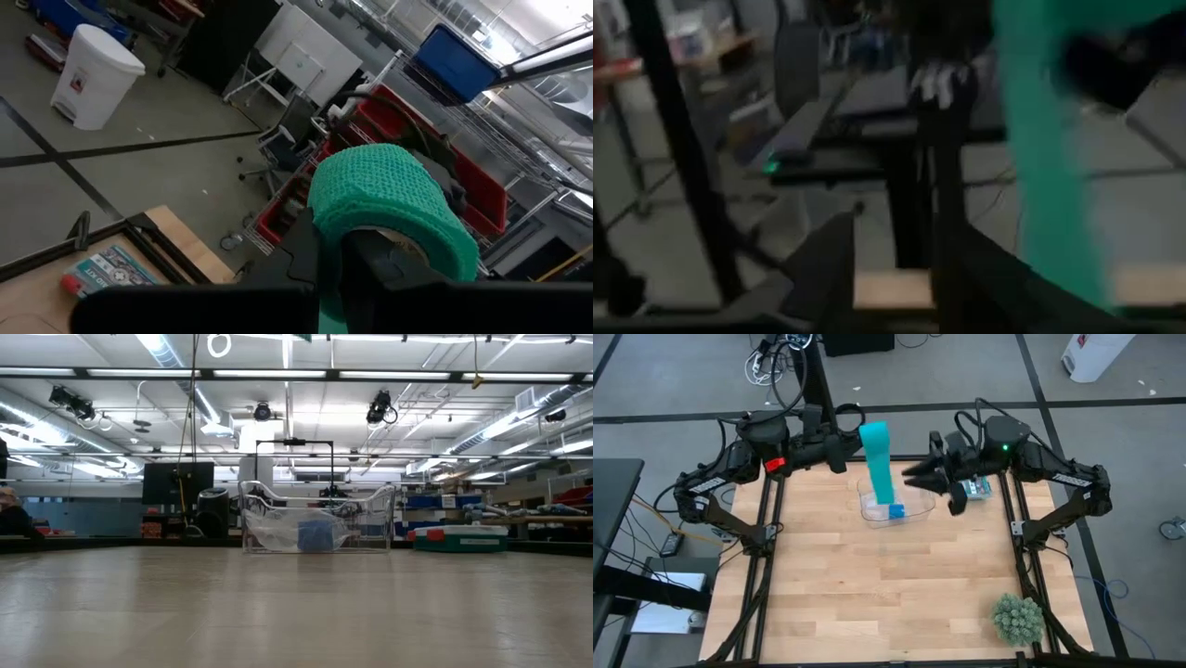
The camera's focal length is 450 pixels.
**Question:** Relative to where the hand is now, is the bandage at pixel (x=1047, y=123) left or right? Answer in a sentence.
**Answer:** The side of the gripper that the bandage at pixel (x=1047, y=123) is on is the right.

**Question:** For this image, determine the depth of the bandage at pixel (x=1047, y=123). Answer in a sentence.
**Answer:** The camera is separated from the bandage at pixel (x=1047, y=123) by 13.7cm.

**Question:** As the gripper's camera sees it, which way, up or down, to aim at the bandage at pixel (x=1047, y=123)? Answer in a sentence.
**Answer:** For the jaws to point directly at the bandage at pixel (x=1047, y=123), the camera frame direction is up.

